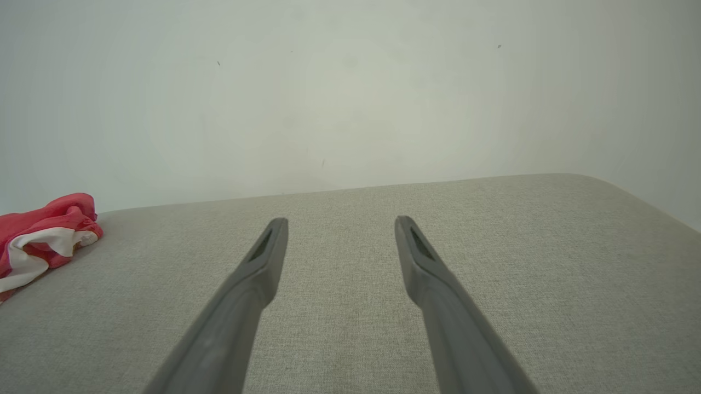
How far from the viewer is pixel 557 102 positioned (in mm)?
553

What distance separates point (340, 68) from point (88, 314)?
549 mm

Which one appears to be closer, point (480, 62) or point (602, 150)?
point (480, 62)

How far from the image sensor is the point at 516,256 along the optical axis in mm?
269

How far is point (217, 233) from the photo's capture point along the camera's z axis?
1.232 feet

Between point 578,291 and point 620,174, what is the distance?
1.933 feet

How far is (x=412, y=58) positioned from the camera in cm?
54.3

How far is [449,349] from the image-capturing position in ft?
0.206

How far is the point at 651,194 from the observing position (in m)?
0.614

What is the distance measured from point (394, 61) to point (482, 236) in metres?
0.407

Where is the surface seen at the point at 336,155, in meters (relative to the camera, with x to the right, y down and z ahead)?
(-0.030, -0.094, 0.642)

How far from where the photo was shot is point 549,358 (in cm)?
18.4

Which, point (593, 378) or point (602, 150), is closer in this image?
point (593, 378)

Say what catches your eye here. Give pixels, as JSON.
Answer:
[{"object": "garment", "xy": [43, 235]}]

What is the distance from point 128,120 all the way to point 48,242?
425mm

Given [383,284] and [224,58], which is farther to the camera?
[224,58]

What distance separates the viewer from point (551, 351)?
187 mm

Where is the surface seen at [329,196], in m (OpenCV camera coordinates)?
(-0.032, 0.003, 0.457)
